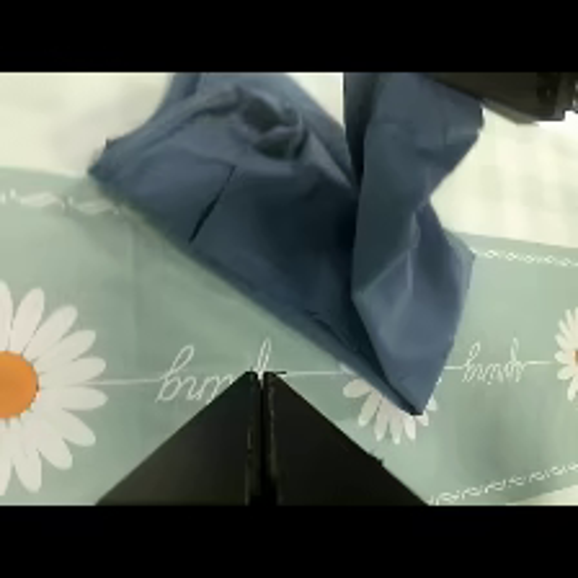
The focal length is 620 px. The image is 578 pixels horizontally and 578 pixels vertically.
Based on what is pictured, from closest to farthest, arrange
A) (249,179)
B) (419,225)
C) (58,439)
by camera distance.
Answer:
(58,439), (249,179), (419,225)

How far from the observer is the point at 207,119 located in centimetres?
45.2

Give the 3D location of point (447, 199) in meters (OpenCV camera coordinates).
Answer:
(0.175, -0.097, 0.607)

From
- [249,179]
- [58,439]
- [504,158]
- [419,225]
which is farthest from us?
[504,158]

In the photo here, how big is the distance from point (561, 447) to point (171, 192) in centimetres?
49.7

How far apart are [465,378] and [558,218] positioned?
26.9 cm

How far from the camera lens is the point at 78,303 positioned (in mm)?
380

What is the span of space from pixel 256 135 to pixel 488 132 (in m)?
0.319

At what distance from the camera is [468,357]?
588 millimetres

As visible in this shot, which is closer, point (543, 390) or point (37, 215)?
point (37, 215)

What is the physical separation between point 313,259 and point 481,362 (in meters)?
0.222

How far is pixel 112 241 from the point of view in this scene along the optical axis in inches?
15.77

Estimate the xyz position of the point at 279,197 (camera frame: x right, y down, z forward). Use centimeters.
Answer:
(0.8, -7.8, 47.5)

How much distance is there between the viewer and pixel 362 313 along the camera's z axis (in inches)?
19.20

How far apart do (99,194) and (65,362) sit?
0.111 m

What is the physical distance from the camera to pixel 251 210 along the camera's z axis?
461 millimetres

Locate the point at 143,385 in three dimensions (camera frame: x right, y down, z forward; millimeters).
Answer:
(-80, 55, 394)

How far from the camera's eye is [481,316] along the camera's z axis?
60.9 cm

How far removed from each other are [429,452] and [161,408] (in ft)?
0.850

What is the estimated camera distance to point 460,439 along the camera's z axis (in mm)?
564

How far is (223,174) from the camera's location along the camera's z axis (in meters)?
0.448

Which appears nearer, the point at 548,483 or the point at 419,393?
the point at 419,393

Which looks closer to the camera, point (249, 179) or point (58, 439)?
point (58, 439)
